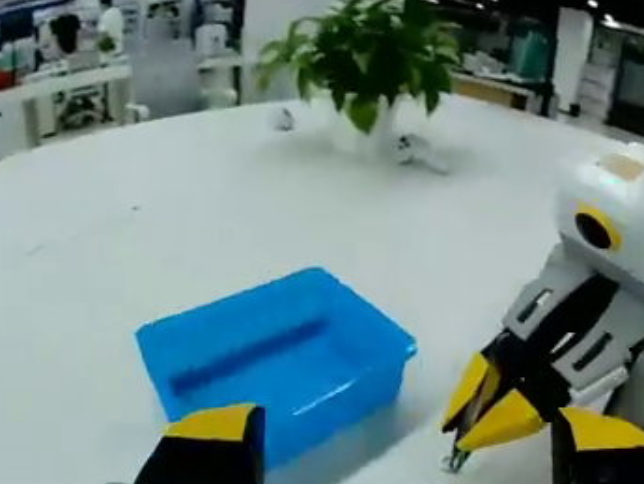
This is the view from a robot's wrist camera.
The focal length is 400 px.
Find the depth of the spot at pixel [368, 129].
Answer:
That's 0.687m.
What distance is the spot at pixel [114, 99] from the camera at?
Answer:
Somewhere near 3.284m.
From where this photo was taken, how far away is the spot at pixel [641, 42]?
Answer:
Close to 3.157m.
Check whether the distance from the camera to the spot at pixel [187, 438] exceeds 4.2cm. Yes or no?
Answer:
Yes.
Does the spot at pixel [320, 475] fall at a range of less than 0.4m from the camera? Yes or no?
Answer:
Yes.
